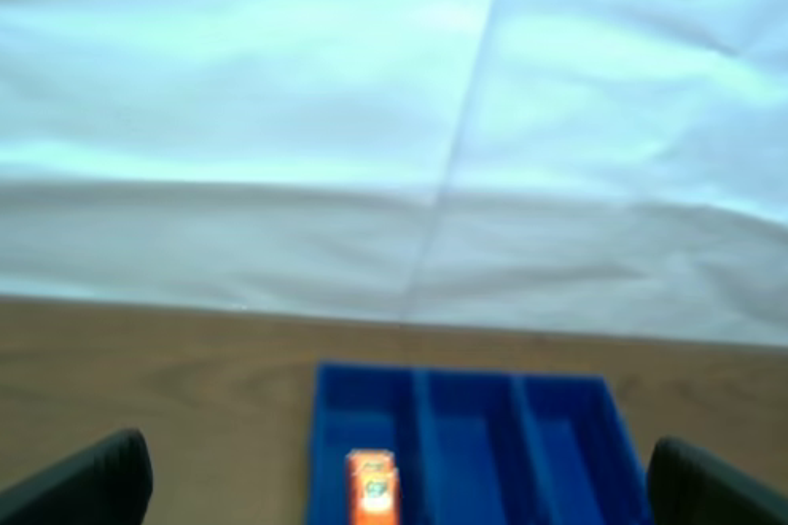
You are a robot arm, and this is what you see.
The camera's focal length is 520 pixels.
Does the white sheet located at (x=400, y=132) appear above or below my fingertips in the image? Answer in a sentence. In the image, the white sheet located at (x=400, y=132) is above the fingertips.
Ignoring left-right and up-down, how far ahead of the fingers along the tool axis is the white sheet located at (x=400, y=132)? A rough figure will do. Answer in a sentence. For the fingertips to be even with the white sheet located at (x=400, y=132), the arm must advance 39 centimeters.
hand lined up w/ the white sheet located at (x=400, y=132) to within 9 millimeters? No.
